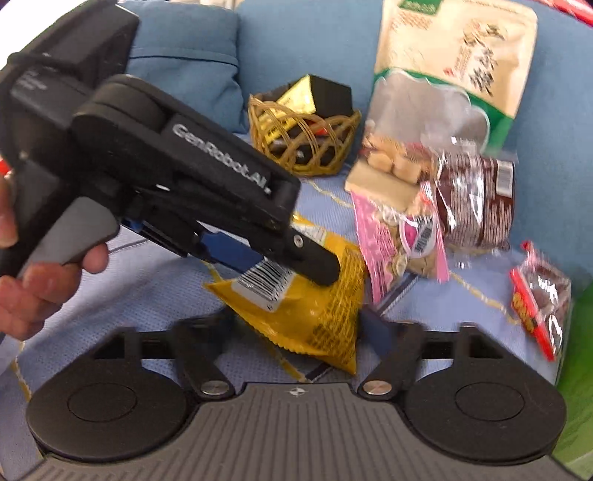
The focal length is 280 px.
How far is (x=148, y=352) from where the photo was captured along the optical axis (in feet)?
0.25

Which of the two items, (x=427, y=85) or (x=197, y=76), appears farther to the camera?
(x=197, y=76)

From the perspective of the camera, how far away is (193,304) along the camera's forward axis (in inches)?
6.10

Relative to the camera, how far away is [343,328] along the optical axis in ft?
0.41

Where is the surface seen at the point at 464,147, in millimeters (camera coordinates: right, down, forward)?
(148, -85, 206)

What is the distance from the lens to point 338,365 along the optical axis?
0.12 meters

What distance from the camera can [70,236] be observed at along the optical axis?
83 mm

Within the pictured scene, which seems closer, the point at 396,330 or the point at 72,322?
the point at 396,330

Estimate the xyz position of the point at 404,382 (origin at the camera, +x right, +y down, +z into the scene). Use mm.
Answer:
(27, 36, 60)

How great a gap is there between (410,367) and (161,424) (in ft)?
0.21

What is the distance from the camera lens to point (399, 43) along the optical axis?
0.23m

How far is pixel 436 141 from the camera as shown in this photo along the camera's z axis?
217mm

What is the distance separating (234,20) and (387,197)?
1.637 ft

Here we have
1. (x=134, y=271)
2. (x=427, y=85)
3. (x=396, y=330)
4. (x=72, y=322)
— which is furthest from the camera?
(x=427, y=85)

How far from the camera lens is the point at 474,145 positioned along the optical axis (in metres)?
0.21

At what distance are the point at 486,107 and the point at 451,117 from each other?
0.04m

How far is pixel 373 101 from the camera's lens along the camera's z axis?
0.27 metres

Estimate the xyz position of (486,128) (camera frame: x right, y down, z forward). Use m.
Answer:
(0.179, -0.109, 0.205)

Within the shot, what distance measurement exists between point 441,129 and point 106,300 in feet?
1.00

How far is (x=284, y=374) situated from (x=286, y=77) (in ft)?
1.47

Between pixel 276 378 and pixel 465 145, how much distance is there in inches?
9.37

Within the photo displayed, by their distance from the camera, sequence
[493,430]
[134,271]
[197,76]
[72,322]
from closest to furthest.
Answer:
1. [493,430]
2. [72,322]
3. [134,271]
4. [197,76]

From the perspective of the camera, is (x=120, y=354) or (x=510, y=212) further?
(x=510, y=212)
